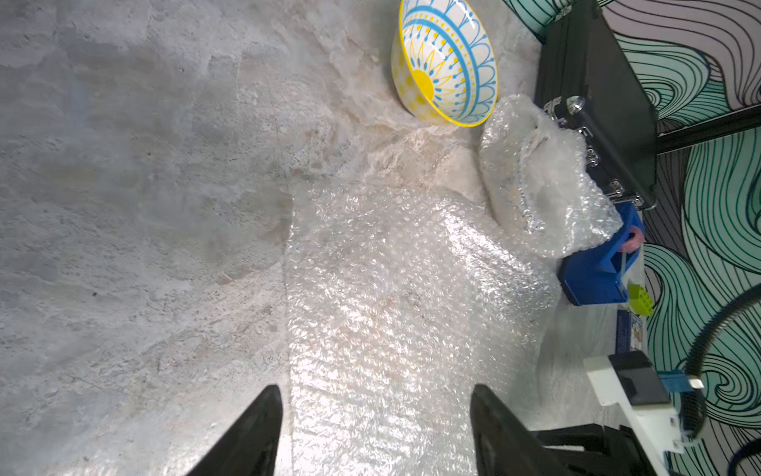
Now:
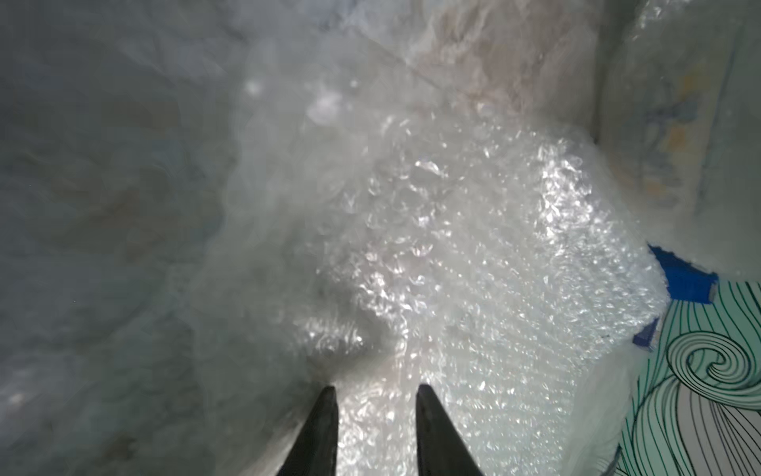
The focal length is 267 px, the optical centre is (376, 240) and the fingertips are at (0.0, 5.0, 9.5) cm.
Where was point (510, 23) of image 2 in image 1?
[411, 157]
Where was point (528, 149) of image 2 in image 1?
[428, 205]
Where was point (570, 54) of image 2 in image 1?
[454, 161]
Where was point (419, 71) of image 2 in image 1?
[368, 182]
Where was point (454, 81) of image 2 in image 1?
[386, 182]
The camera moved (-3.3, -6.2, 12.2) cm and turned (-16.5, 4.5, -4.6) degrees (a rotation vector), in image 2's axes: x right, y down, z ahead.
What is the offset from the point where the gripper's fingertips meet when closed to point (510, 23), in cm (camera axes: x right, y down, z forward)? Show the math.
Same point in image 1: (411, 157)
Lens distortion: small
Corrected for the turn = (411, 157) rotated by (16.5, -4.5, 4.6) degrees = (404, 66)
Parallax in x = 404 - 510 = -106 px
Pixels from centre = 404 - 376 = 28 px
Depth = (focal length · move right - pixels from centre · move ahead) / parallax = (267 · (-3.3) - 28 · 12.2) / (-106) = (-881.1 - 341.6) / (-106) = -1222.7 / (-106) = 11.5 cm
Right of the camera ≈ 5.8 cm
Down from the camera ≈ -8.8 cm
From the fingertips = (right, down, depth) - fingertips = (5.8, -8.8, 11.5) - (0.0, 5.0, 9.5) = (5.8, -13.8, 2.0) cm
Would closing now pinch that exact spot? no
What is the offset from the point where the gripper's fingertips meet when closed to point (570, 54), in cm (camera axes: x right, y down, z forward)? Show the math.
Same point in image 1: (454, 161)
Lens distortion: small
Corrected for the turn = (454, 161) rotated by (16.5, -4.5, 4.6) degrees = (451, 77)
Parallax in x = 451 - 570 = -119 px
Pixels from centre = 451 - 376 = 75 px
Depth = (focal length · move right - pixels from centre · move ahead) / parallax = (267 · (-3.3) - 75 · 12.2) / (-119) = (-881.1 - 915) / (-119) = -1796.1 / (-119) = 15.1 cm
Right of the camera ≈ 11.0 cm
Down from the camera ≈ -9.9 cm
From the fingertips = (right, down, depth) - fingertips = (11.0, -9.9, 15.1) - (0.0, 5.0, 9.5) = (11.0, -14.9, 5.6) cm
Would closing now pinch that exact spot? no
